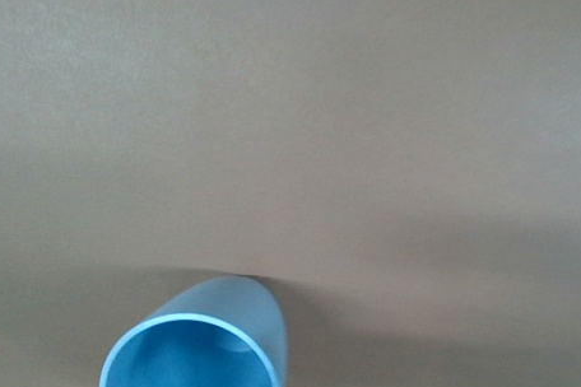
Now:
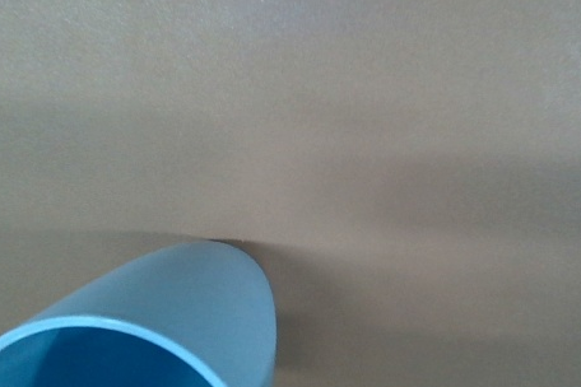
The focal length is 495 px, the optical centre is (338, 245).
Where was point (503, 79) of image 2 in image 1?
[445, 171]
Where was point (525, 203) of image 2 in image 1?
[461, 253]
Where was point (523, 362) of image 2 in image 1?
[462, 368]
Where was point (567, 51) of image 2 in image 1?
[486, 154]
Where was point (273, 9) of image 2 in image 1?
[291, 121]
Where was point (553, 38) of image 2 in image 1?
[477, 146]
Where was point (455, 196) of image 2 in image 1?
[413, 248]
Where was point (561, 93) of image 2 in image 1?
[483, 181]
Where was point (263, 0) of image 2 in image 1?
[285, 115]
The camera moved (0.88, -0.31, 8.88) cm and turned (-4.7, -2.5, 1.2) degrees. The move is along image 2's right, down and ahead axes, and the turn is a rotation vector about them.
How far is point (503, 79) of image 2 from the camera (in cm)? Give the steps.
Same point in image 1: (445, 171)
Lens distortion: small
Corrected for the turn = (445, 171) rotated by (4.7, 2.5, -1.2) degrees = (468, 125)
Shift in y = 125 - 79 = 46 px
Pixels from centre = 125 - 245 = -120 px
Depth = (focal length * move down - pixels from centre * move ahead) / shift = (495 * (-0.31) - (-120) * 8.88) / 46 = (-153.45 - (-1065.6)) / 46 = 912.15 / 46 = 19.8 cm
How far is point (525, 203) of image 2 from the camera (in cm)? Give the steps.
Same point in image 1: (461, 253)
Lens distortion: small
Corrected for the turn = (461, 253) rotated by (4.7, 2.5, -1.2) degrees = (484, 209)
Shift in x = 484 - 525 = -41 px
Pixels from centre = 484 - 338 = 146 px
Depth = (focal length * move right - pixels from centre * move ahead) / shift = (495 * 0.88 - 146 * 8.88) / (-41) = (435.6 - 1296.48) / (-41) = -860.88 / (-41) = 21.0 cm
